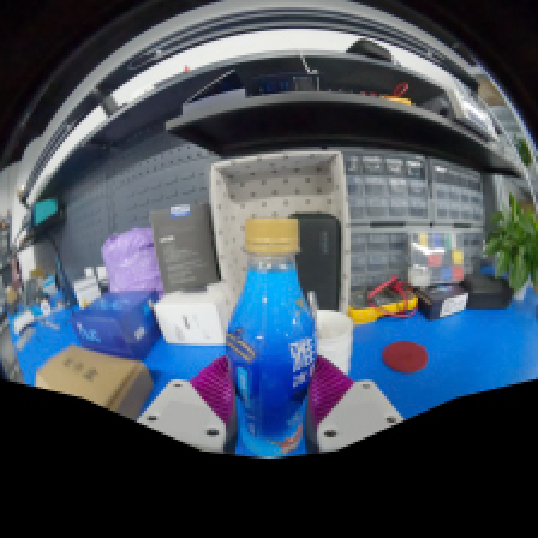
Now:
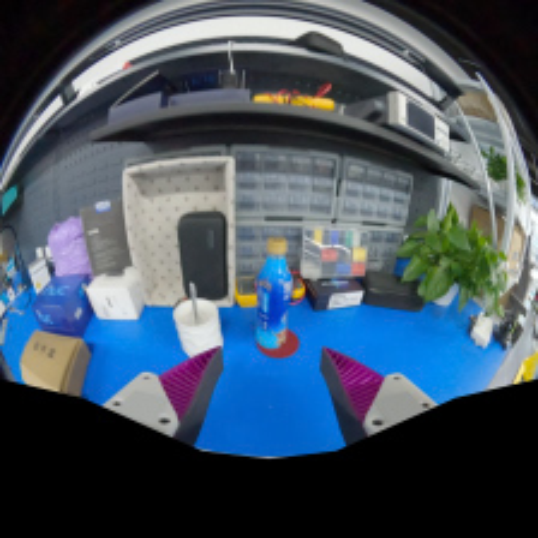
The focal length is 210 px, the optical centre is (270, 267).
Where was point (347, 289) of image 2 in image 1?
[453, 294]
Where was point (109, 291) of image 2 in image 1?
[187, 309]
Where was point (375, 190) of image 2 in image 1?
[458, 190]
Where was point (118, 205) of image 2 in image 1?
[202, 208]
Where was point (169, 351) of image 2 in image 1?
hidden
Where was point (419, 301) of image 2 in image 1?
[507, 296]
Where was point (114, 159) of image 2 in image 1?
[184, 173]
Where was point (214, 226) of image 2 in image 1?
[328, 228]
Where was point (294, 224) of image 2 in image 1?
[397, 230]
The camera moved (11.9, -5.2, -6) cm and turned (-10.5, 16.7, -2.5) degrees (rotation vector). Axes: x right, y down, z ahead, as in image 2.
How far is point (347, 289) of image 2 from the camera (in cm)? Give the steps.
Same point in image 1: (453, 294)
Lens distortion: too large to triangulate
Depth ≈ 52.2 cm
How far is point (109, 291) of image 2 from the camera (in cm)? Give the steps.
Same point in image 1: (187, 309)
Lens distortion: too large to triangulate
Depth ≈ 38.8 cm
